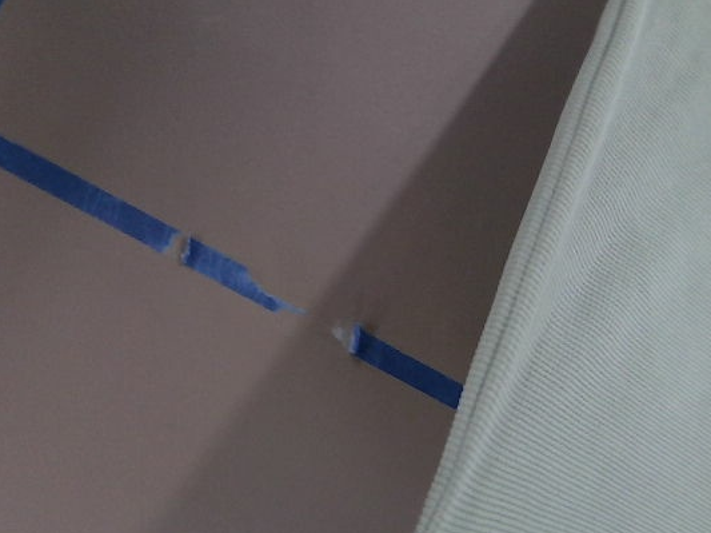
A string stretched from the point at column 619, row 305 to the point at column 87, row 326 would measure 19.2 centimetres.
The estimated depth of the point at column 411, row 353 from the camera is 24.3 centimetres.
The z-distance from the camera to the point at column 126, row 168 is 22.2 centimetres.
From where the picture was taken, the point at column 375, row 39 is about 23.6 centimetres away.
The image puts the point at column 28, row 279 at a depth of 21.8 centimetres.
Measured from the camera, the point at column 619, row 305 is 22.6 centimetres away.
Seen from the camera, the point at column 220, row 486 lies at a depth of 23.3 centimetres.
